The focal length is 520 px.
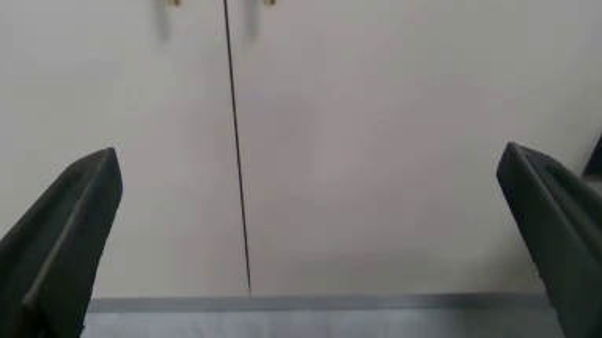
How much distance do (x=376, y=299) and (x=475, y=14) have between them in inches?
18.69

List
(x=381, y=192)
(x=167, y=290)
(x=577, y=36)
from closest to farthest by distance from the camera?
(x=577, y=36) < (x=381, y=192) < (x=167, y=290)

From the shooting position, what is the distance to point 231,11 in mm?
435

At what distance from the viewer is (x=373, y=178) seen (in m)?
0.57

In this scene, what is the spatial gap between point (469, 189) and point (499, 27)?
0.637 ft

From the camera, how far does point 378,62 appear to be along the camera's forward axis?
1.561ft

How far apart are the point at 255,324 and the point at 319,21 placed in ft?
1.64

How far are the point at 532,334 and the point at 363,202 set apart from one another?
0.40m

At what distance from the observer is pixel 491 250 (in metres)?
0.66

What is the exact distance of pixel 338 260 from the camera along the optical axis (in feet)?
2.14

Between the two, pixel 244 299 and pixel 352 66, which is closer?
pixel 352 66

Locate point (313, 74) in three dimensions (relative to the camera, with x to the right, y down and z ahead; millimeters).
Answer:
(10, -88, 480)

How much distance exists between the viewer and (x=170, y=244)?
61.6 centimetres

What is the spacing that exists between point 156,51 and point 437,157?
0.31 meters

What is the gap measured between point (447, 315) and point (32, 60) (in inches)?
26.32

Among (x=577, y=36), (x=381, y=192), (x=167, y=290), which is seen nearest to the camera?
(x=577, y=36)

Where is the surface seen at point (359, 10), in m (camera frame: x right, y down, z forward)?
(0.048, -0.135, 0.443)

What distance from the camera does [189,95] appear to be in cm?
48.4

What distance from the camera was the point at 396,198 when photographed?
1.931 ft

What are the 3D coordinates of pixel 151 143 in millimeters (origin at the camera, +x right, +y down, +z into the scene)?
(-154, -26, 518)

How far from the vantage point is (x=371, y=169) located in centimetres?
55.8

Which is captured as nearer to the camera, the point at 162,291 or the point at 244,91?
the point at 244,91

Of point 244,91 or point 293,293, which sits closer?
point 244,91
